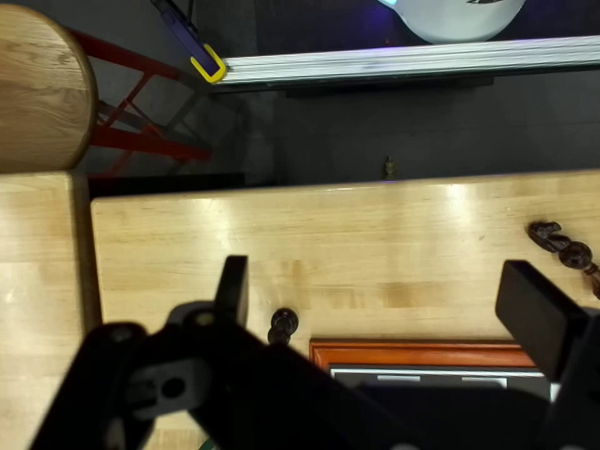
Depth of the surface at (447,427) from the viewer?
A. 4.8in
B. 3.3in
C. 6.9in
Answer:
B
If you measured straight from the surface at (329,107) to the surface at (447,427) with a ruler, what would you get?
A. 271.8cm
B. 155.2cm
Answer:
B
